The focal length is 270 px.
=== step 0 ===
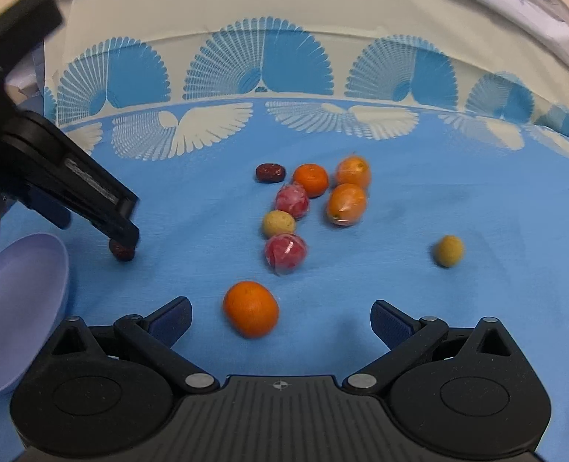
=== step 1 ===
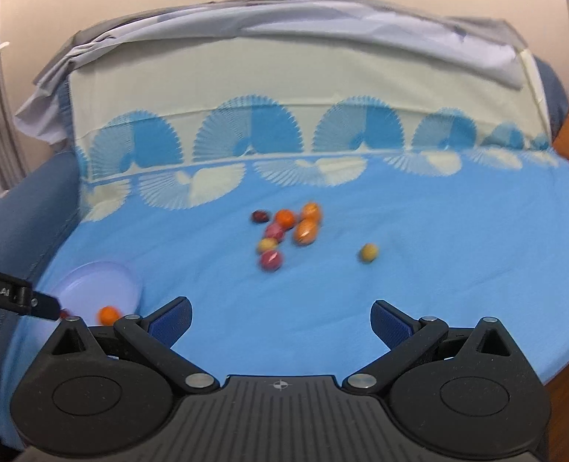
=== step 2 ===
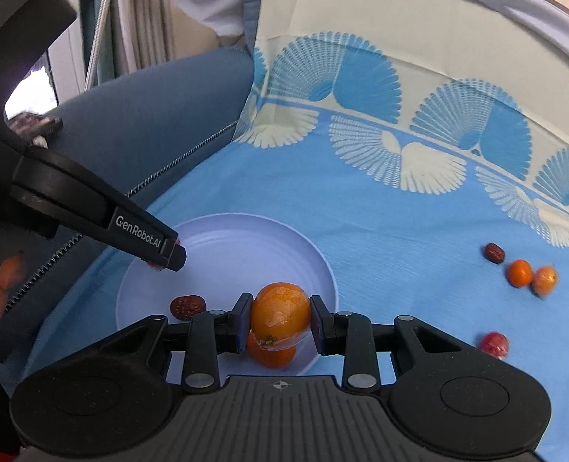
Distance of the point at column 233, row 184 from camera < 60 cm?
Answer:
Yes.
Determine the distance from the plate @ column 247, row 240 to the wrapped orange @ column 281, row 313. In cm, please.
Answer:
17.9 cm.
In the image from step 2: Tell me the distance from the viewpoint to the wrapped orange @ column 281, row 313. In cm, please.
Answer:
12.3 cm.
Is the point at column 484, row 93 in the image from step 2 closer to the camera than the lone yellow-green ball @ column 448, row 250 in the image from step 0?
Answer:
No.
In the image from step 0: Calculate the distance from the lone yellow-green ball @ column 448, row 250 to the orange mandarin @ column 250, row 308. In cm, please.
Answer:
16.5 cm.
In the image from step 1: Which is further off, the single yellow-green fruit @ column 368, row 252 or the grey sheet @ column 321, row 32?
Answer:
The grey sheet.
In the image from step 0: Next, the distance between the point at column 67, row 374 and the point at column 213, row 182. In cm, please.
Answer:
28.1 cm.
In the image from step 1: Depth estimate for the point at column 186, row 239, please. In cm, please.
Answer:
46.7 cm.
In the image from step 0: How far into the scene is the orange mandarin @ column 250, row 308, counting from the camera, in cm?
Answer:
16.1 cm.
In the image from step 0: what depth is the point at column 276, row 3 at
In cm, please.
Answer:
37.6 cm.
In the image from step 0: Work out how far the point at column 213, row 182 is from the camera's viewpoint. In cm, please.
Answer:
31.0 cm.
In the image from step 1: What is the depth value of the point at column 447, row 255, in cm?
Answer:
37.7 cm.
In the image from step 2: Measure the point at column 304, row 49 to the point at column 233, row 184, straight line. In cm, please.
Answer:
31.3 cm.
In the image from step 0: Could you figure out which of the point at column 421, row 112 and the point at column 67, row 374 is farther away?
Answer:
The point at column 421, row 112.
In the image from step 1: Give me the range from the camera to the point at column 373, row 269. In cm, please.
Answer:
37.4 cm.
